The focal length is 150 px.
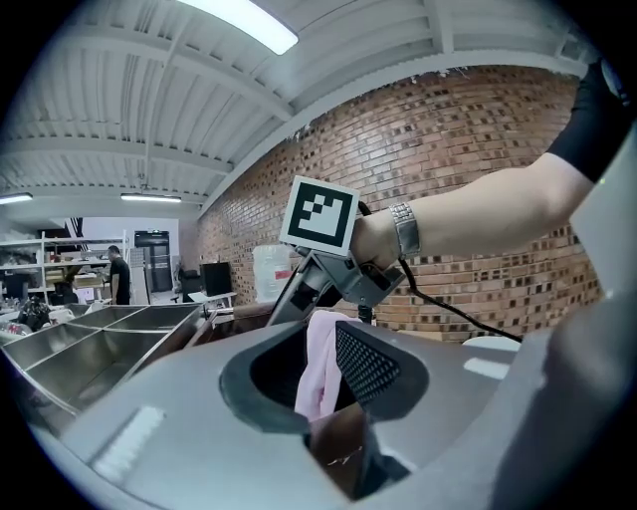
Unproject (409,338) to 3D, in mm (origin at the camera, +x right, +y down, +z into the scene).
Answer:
(51, 50, 72)

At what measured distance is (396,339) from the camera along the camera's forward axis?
73mm

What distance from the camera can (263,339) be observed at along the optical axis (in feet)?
0.243

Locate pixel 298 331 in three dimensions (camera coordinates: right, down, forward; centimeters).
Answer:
(-1.5, 5.5, 9.4)

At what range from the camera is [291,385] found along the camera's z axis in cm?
8.1

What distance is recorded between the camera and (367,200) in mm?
1108

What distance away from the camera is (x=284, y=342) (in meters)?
0.079

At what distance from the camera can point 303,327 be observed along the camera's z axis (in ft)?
0.324

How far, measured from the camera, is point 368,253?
17.0 cm

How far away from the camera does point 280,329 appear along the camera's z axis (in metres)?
0.090

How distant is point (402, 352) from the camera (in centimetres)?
6.0

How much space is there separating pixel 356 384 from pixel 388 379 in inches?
1.53

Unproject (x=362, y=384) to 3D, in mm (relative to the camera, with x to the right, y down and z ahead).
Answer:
(27, 86, 75)
